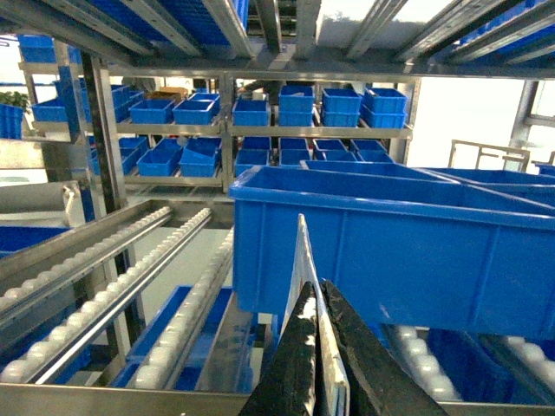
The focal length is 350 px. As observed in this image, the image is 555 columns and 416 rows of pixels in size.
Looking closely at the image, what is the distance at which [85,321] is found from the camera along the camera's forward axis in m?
0.50

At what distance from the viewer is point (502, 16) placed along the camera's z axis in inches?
29.91

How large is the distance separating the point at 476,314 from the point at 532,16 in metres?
0.60

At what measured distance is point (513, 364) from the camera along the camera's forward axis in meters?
0.47

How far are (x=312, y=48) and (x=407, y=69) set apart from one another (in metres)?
0.29

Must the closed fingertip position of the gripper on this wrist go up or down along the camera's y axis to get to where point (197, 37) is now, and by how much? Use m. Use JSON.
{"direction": "up", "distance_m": 0.497}

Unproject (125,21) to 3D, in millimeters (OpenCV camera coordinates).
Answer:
(-374, -453, 806)

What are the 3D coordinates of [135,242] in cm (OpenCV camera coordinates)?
(-41.2, 7.2, 95.5)

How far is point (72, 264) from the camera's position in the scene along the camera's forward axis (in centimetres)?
69.8

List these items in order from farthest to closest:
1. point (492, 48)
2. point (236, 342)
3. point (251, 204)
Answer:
point (492, 48) → point (236, 342) → point (251, 204)

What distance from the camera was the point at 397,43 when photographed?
0.93 m

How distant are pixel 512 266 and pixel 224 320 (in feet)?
1.28

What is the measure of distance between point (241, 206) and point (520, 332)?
41.2 cm

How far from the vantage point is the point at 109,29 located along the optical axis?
79.2 cm

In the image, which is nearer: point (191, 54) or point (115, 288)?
point (115, 288)

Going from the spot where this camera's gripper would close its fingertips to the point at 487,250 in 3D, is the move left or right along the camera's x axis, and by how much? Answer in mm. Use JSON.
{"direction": "right", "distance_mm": 248}

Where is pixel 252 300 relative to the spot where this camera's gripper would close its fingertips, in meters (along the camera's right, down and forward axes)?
(-0.054, 0.092, 0.375)

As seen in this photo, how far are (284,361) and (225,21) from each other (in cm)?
77.4

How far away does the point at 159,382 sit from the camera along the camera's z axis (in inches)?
15.09

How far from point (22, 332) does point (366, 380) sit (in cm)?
67.3

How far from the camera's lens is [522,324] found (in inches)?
18.48

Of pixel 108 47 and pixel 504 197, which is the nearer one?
pixel 504 197

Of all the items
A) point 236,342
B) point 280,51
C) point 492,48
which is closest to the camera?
point 236,342

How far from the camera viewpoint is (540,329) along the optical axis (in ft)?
1.53

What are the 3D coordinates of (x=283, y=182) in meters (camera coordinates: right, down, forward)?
(-0.007, -0.074, 0.777)

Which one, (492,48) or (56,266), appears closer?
(56,266)

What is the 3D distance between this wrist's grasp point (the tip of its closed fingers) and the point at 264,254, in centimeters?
36.3
